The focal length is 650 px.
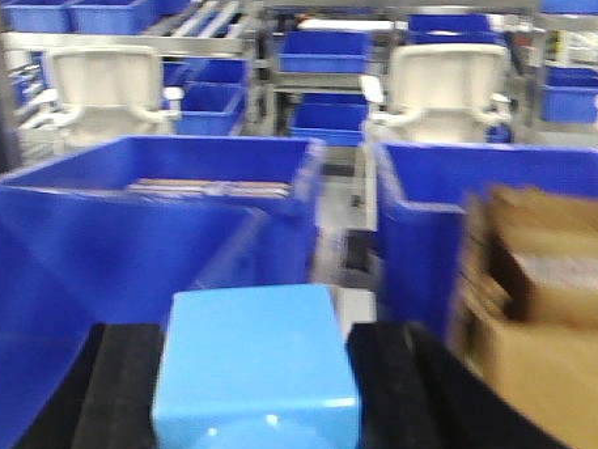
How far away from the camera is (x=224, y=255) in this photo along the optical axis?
47.3 cm

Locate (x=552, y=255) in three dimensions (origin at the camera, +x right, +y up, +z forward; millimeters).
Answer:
(206, -25, 546)

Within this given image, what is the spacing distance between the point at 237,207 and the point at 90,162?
0.40 metres

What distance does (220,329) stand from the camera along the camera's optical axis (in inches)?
4.22

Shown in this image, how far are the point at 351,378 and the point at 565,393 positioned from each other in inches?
9.96

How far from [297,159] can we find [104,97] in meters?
1.62

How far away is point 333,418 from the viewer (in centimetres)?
9.1

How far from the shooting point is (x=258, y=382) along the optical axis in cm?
9.5

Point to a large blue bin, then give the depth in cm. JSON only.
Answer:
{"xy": [4, 308], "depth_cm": 64.6}

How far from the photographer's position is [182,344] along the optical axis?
0.10m

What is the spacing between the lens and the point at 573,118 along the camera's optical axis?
2.56 metres

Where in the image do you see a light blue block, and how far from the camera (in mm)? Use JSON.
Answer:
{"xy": [254, 392], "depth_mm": 93}

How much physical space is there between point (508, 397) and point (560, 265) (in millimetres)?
242

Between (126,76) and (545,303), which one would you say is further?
(126,76)

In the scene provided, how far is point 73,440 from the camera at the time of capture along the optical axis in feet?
0.27

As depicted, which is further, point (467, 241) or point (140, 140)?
point (140, 140)

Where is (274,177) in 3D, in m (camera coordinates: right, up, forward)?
(-0.039, 0.074, 1.004)

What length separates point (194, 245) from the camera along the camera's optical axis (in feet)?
1.97
